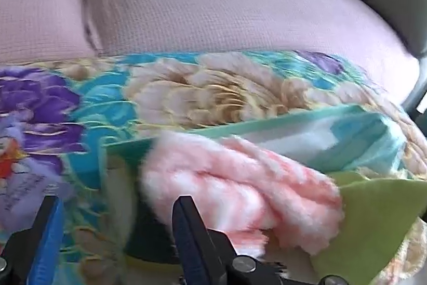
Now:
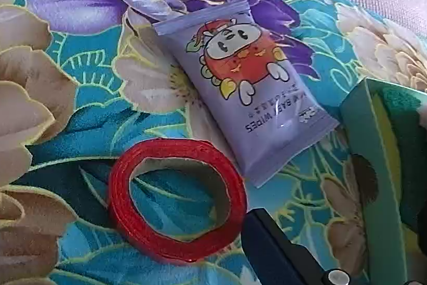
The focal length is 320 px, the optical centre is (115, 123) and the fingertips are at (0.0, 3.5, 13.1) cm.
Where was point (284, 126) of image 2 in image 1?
[29, 202]
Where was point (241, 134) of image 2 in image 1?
[3, 213]
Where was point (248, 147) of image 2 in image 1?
[8, 220]
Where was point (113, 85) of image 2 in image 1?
out of view
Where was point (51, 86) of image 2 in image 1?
out of view
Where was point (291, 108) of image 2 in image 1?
[34, 189]
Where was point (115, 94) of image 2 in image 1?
out of view
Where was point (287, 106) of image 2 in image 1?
[30, 188]
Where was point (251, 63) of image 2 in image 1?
[5, 165]
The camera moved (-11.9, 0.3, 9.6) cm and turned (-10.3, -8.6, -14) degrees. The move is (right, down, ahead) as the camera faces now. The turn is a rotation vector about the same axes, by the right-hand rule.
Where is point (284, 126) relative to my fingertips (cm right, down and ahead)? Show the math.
In image 1: (29, 202)
Lens distortion: too large to triangulate
Depth ~ 14.2 cm
Right of the camera ~ 8.3 cm
Down from the camera ~ 0.1 cm
From the fingertips = (right, down, depth) - fingertips = (8.3, 0.1, 14.2) - (0.0, 3.5, 13.1) = (8.3, -3.4, 1.1) cm
Between the fingers? no
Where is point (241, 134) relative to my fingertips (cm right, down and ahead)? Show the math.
In image 1: (3, 213)
Lens distortion: too large to triangulate
Depth ~ 14.4 cm
Right of the camera ~ 6.0 cm
Down from the camera ~ 0.6 cm
From the fingertips = (right, down, depth) - fingertips = (6.0, 0.6, 14.4) - (0.0, 3.5, 13.1) = (6.0, -2.9, 1.3) cm
Between the fingers? no
